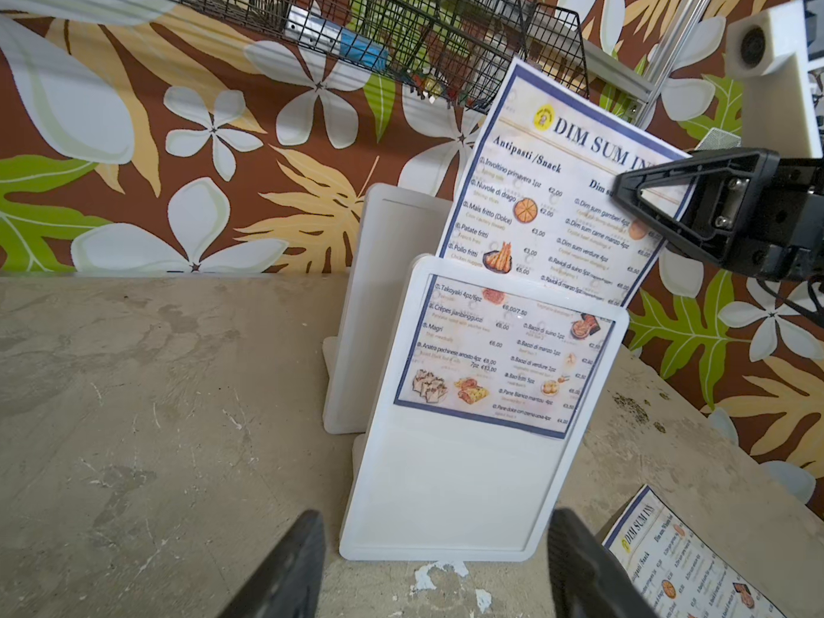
<question>To get the menus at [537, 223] out of the picture by the longest sideways route, do I slide it right or left?</question>
<answer>left</answer>
<question>A card covers exactly one half of the image, right or left. Which half must it be if the menus is showing?</question>
<answer>left</answer>
<question>If you rotated this photo by 180 degrees, would the menus be the lower of the two, compared with the menu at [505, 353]?</question>
<answer>yes</answer>
